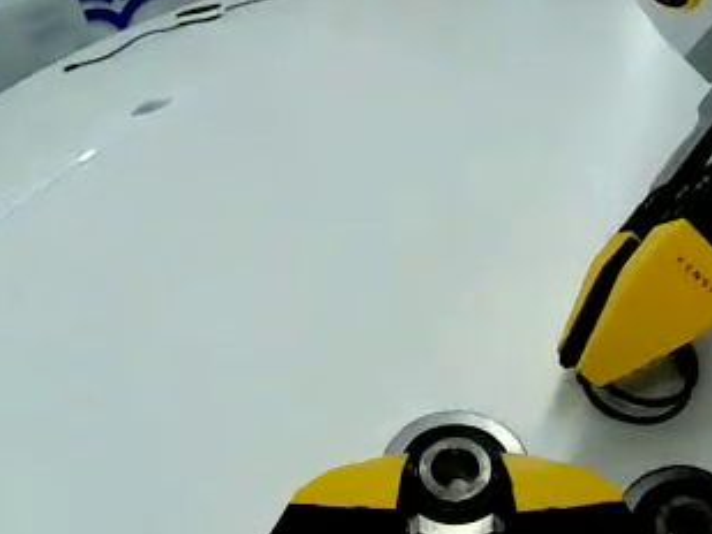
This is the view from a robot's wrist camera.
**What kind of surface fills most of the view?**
A smooth, plain white surface.

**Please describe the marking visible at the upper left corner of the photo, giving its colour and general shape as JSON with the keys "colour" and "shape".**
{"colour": "blue", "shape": "curved, pointed strokes"}

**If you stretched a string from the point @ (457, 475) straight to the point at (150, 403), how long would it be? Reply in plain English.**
Close to 120 millimetres.

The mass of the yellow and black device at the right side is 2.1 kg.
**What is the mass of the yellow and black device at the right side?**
2.1 kg

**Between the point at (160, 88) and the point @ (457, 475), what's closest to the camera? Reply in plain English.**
The point @ (457, 475) is closer to the camera.

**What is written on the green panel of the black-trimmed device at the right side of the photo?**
The panel is yellow, not green; its lettering is not fully legible.

